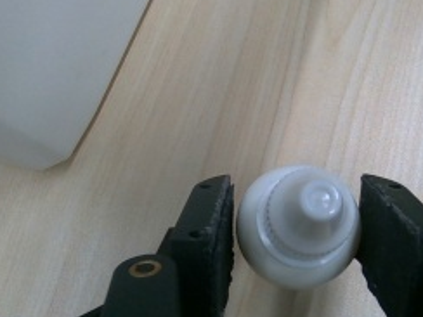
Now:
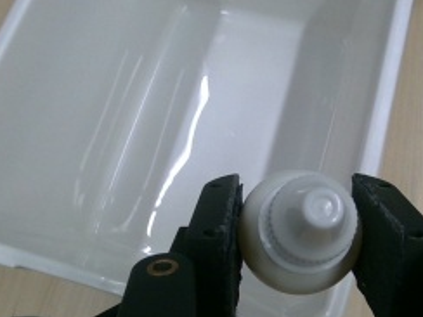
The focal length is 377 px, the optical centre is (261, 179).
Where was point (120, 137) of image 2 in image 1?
out of view
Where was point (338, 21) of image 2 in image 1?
out of view
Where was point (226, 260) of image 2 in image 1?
on the gripper
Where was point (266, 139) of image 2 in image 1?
out of view
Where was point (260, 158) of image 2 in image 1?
out of view
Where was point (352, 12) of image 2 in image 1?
out of view
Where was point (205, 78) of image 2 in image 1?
out of view
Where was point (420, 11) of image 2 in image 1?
out of view
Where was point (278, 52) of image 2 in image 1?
out of view
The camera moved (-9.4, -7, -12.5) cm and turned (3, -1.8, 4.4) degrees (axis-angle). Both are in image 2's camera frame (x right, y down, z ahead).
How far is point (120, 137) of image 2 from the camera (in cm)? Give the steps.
Same point in image 1: out of view, so can't triangulate
Estimated depth ~ 30.1 cm
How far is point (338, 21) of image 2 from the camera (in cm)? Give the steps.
Same point in image 1: out of view, so can't triangulate
Estimated depth ~ 29.3 cm
